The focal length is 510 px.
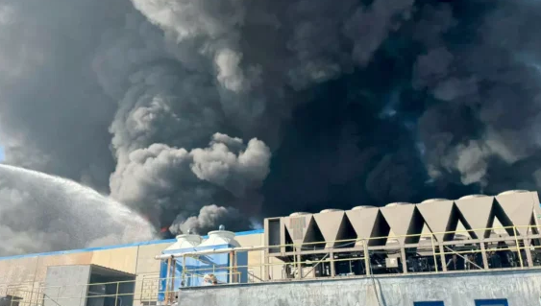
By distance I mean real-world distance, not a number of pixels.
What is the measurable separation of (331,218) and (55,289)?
43.6 feet

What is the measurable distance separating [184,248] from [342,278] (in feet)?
30.5

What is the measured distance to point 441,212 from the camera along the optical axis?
18058 mm

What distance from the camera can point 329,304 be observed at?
1508cm

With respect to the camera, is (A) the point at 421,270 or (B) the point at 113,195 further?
(B) the point at 113,195

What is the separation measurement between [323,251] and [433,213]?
13.7ft

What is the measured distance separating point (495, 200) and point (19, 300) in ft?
84.7

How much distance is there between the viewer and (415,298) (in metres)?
14.5

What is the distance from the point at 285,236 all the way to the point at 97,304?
34.9 feet

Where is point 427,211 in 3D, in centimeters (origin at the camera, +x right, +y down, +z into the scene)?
(545, 204, 1830)

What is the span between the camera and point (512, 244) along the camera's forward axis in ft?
59.1

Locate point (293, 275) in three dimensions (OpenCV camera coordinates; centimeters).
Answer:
(86, 471, 1982)

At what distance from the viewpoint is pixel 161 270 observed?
72.8 ft

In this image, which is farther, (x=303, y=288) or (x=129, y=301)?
(x=129, y=301)

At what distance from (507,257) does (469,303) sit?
4.99 m

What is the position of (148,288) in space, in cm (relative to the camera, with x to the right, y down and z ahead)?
(-663, 735, 2752)

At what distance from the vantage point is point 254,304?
15.6 meters

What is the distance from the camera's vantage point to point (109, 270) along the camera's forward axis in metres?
24.8

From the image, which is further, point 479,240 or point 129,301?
point 129,301

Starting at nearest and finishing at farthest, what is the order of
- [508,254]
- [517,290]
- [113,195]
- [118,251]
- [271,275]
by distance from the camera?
[517,290], [508,254], [271,275], [118,251], [113,195]

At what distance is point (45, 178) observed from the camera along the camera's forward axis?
166 feet

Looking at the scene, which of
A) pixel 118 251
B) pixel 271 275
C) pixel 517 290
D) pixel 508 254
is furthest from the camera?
pixel 118 251

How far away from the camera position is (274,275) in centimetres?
2583
